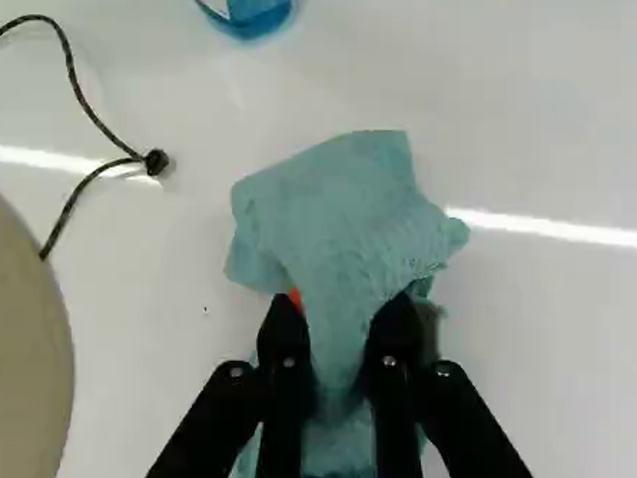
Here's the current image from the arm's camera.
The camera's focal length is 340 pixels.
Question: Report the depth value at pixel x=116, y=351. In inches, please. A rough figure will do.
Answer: 8

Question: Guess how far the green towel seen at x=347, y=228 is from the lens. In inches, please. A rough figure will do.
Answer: 6

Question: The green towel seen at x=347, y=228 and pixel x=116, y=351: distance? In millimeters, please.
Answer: 154

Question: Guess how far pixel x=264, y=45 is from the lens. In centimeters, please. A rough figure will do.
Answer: 26

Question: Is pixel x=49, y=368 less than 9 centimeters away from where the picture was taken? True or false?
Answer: False.

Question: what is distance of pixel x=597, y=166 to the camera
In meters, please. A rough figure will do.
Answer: 0.23

